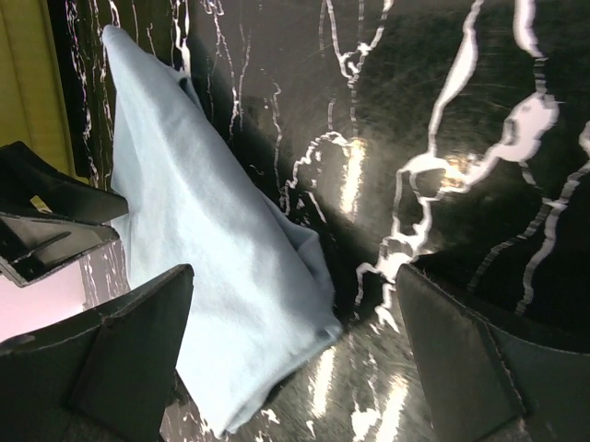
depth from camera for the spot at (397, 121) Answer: 139 mm
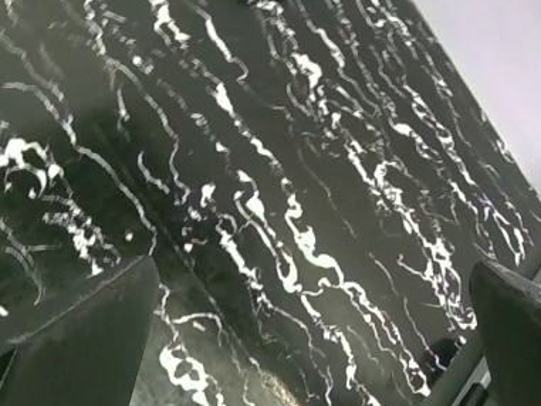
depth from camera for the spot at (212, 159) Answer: 505 mm
